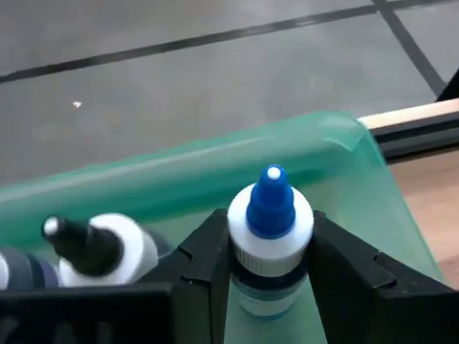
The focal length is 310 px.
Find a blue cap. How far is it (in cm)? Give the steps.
Position in the image: (270, 211)
Edge pixels: (247, 204), (293, 199)
Size in the image = √((293 − 247)² + (204 − 199)²) = 46 px
Actual size ≈ 1.3 cm
Distance from the camera = focal length × actual size ÷ size in the image = 310 × 1.3 ÷ 46 = 8.8 cm
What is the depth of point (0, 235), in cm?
17.5
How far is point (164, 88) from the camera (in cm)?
132.9
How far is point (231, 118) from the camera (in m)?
1.223
